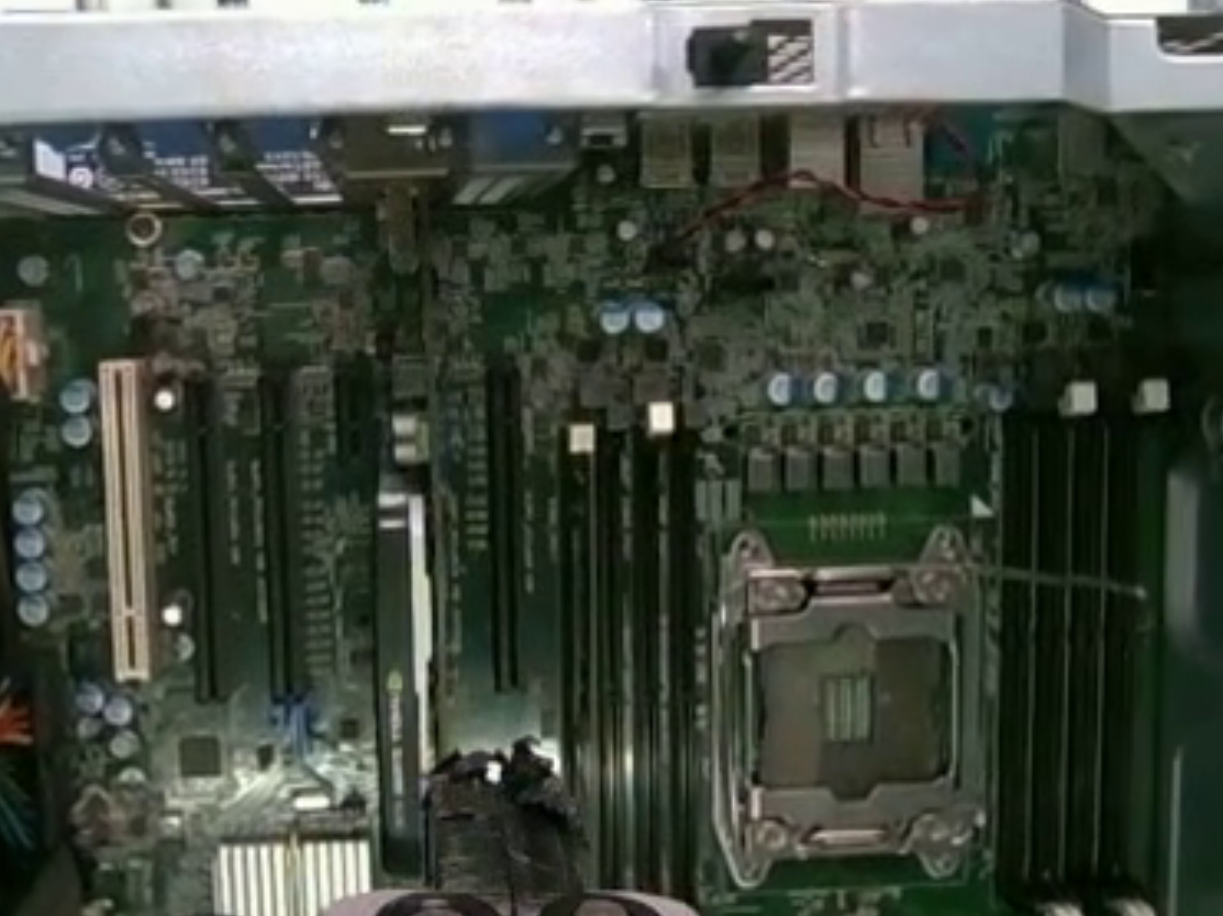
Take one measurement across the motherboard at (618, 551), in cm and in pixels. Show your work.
Physical size ~ 31.6 cm
Opposite edges: (11, 534), (1151, 567)
Apparent size = sqrt((1151 - 11)**2 + (567 - 534)**2) = 1140 px
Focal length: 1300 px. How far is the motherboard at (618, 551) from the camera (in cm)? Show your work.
Distance from the camera = focal length * physical size / apparent size = 1300 * 31.6 / 1140 = 36.0 cm
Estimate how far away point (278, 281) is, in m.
0.35
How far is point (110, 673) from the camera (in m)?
0.36
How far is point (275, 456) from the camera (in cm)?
35.6
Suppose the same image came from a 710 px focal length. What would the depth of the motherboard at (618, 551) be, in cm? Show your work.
Distance from the camera = focal length * physical size / apparent size = 710 * 31.6 / 1140 = 19.7 cm
